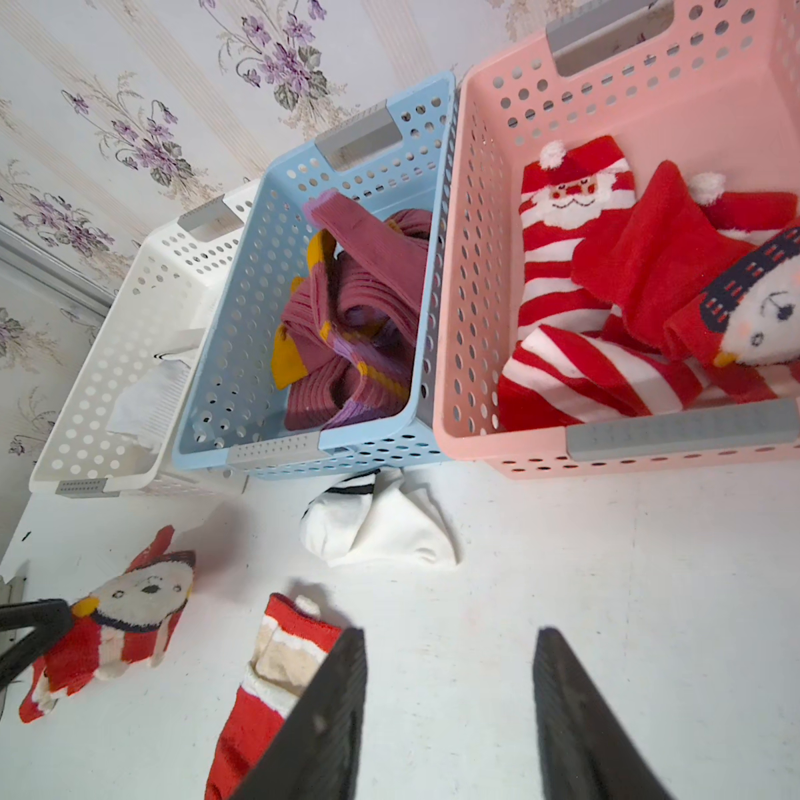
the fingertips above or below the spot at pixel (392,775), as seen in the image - Above
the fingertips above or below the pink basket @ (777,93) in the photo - Below
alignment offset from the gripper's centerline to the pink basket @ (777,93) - Right: 22.4 cm / up: 12.5 cm
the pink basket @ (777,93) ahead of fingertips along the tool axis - 29.5 cm
